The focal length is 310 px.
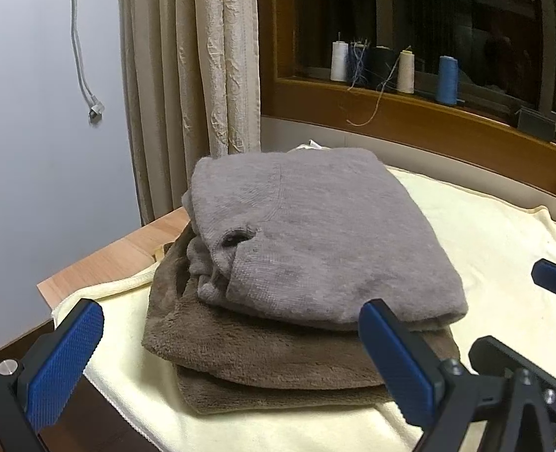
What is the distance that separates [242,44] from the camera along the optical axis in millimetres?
675

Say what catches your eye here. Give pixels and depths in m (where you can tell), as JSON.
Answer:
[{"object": "grey sweater", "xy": [316, 242]}, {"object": "window sill", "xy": [410, 113]}, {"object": "cream cloth", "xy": [500, 252]}, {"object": "curtain", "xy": [187, 38], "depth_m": 0.655}, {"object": "folded brown fleece", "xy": [266, 356], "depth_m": 0.195}]

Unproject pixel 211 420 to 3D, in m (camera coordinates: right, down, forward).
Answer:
(-0.044, 0.151, 0.198)

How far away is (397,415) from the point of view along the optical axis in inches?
8.04

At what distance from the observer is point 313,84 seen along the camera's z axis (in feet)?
2.376

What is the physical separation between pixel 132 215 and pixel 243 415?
38.26 inches

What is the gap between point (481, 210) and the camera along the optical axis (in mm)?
519

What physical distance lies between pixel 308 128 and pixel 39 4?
0.826 m

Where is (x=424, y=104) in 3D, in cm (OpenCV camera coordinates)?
(34.8, -26.9, 61.3)

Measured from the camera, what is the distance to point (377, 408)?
0.212m

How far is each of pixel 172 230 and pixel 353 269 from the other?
27.5 cm

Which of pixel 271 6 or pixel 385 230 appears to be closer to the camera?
pixel 385 230

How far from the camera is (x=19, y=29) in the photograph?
0.439m

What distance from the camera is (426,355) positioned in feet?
0.243

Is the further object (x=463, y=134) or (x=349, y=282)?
(x=463, y=134)

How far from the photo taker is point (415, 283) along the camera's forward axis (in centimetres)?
23.7

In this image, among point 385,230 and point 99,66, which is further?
point 99,66

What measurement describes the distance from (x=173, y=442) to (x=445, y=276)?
0.869ft
